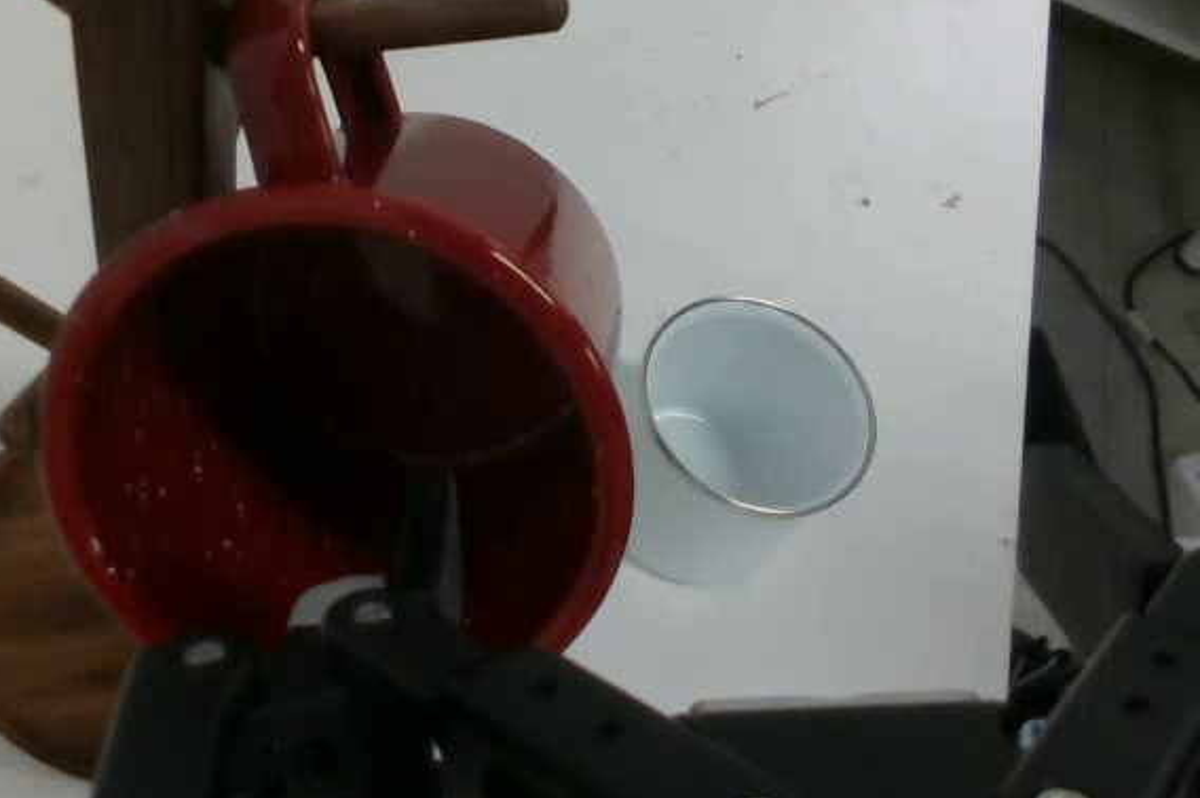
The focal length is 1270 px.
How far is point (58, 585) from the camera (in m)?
0.413
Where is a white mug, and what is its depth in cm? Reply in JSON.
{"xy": [751, 416], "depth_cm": 50.0}
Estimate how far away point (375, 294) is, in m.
0.273
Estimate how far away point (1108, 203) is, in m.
1.433
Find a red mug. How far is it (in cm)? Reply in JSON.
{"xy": [389, 311], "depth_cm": 27.5}
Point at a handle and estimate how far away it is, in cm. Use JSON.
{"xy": [277, 93], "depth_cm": 20.5}
